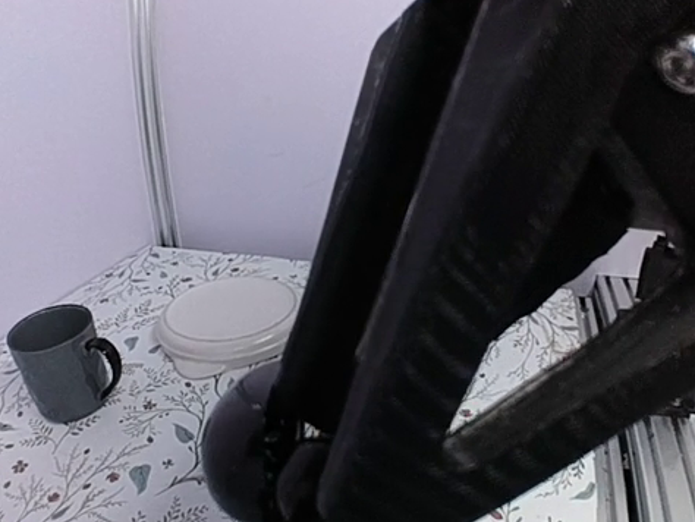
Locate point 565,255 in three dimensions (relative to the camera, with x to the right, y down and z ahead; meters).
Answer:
(0.044, -0.001, 0.094)

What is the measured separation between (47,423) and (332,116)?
0.547 m

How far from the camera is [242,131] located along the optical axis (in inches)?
30.38

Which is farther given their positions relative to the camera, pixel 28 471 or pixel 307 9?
pixel 307 9

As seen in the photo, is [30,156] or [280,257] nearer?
[30,156]

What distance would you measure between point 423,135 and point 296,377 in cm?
4.8

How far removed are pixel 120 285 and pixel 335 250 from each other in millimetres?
708

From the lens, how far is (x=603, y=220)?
0.312 feet

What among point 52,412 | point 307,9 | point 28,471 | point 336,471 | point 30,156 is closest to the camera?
point 336,471

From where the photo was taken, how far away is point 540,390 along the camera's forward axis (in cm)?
5.6

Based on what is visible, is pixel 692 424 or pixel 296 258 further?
pixel 296 258

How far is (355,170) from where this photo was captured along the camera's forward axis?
0.084 metres

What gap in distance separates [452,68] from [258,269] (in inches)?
26.37

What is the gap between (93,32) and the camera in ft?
2.163

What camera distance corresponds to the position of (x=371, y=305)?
0.287 ft

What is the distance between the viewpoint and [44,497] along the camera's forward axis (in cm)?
32.8

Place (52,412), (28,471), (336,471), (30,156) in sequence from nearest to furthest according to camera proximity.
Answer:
1. (336,471)
2. (28,471)
3. (52,412)
4. (30,156)

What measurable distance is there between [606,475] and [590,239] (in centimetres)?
34.0

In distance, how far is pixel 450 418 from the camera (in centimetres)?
4.9

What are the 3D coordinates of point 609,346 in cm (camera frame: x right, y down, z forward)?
(3.3, 1.1, 5.7)

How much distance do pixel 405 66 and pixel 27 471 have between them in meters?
0.454

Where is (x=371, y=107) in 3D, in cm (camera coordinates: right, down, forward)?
(0.4, -2.7, 8.6)

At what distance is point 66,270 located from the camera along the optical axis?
0.680 m
